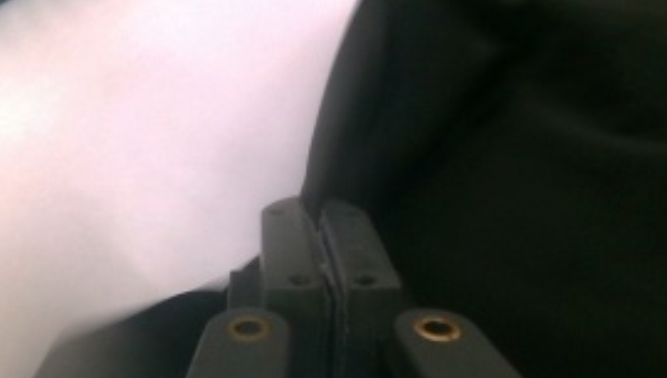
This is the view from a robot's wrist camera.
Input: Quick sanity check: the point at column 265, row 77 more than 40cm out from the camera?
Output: Nope.
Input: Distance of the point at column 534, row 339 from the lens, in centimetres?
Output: 12.2cm.
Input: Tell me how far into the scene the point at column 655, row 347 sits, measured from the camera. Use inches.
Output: 4.6in.
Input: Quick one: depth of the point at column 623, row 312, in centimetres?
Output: 12.5cm.
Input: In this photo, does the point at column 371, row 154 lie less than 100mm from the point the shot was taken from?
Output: Nope.
